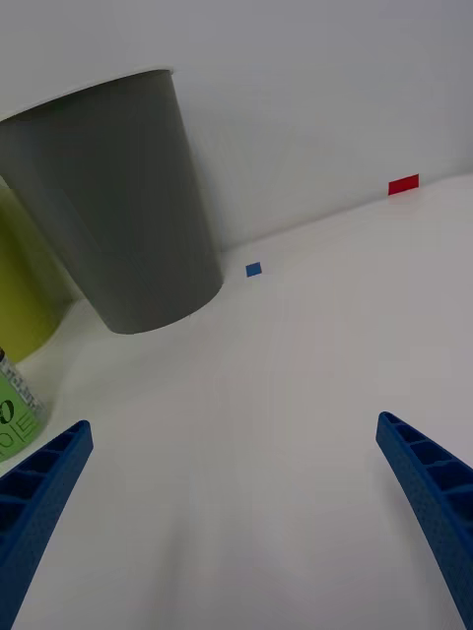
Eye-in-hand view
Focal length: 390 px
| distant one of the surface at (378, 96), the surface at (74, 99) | The surface at (378, 96). |
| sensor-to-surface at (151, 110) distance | 336 millimeters. |
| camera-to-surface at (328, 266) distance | 424 millimeters. |
